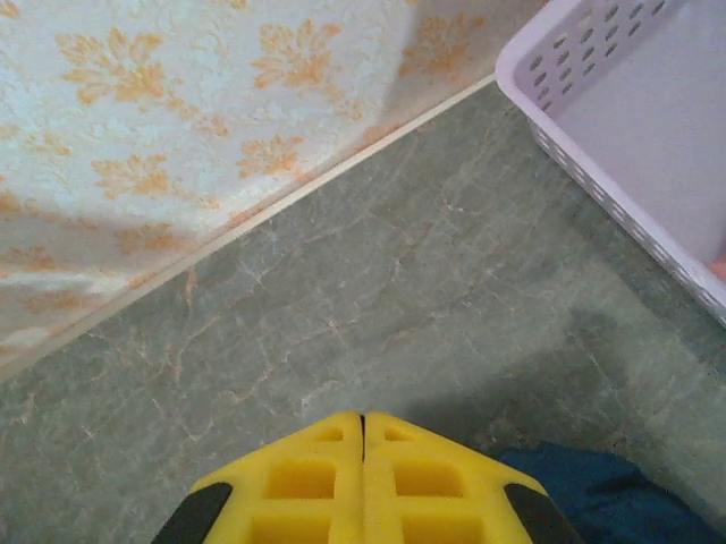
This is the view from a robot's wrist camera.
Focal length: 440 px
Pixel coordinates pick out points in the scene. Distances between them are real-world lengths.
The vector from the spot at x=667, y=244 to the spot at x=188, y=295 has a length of 365 mm.
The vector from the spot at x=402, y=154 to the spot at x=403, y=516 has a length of 293 mm.
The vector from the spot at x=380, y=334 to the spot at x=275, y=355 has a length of 94 mm.
